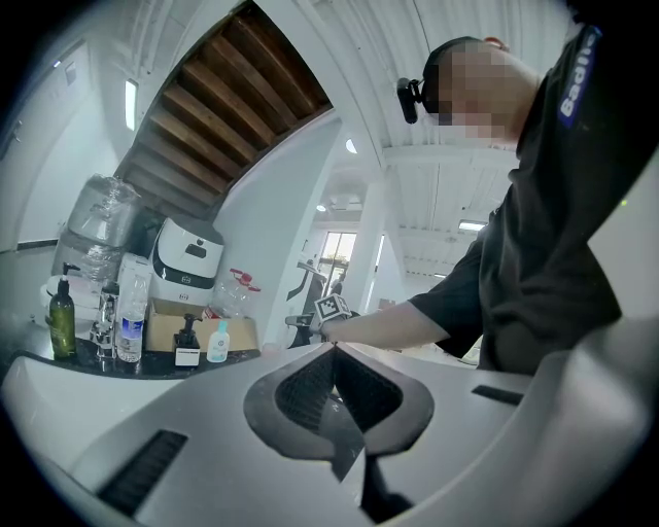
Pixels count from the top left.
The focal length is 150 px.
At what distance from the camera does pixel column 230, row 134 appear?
1.12 m
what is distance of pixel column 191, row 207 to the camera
1.61 m
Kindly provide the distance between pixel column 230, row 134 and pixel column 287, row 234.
1.31 m
